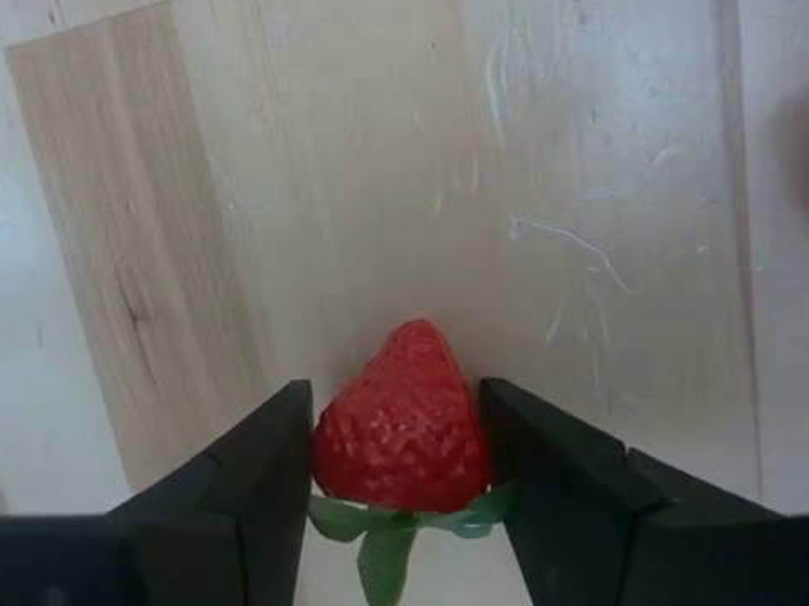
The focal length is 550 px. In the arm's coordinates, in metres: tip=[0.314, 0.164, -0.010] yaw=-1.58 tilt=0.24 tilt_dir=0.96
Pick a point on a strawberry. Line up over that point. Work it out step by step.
Strawberry: at (398, 418)
Going straight down, the gripper lands at: (398, 397)
Offset right in the image ≈ 0.003 m
Offset up in the image ≈ 0.006 m (measured parallel to the ground, though from here the point appears below the landing spot)
Image right, in the arm's axes = (cos(yaw), sin(yaw)) = (cos(-1.58), sin(-1.58)) = (-0.009, -1.000)
Image up, in the arm's axes = (-sin(yaw), cos(yaw)) = (1.000, -0.009)
Move = offset right × image right + offset up × image up = 0.003 × (-0.009, -1.000) + 0.006 × (1.000, -0.009) = (0.006, -0.003) m
Goal = tip + move = (0.314, 0.164) + (0.006, -0.003) = (0.320, 0.161) m
Length of the move = √(0.006² + (-0.003)²) = 0.007 m
Already lined up (within 0.02 m)? 0.007 < 0.02, so yes
